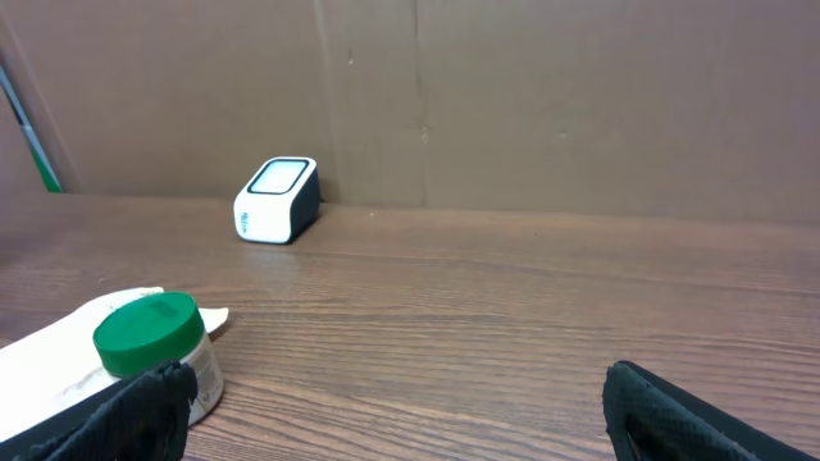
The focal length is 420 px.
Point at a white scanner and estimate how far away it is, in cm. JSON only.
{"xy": [277, 200], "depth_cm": 55.6}
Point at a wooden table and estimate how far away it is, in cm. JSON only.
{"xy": [514, 307], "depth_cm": 41.2}
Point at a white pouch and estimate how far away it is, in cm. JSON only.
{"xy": [50, 365], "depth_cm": 33.0}
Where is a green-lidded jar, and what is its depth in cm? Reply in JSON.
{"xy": [151, 339], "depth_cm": 27.2}
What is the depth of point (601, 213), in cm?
59.0
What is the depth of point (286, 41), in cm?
60.7
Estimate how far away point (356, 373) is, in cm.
34.7
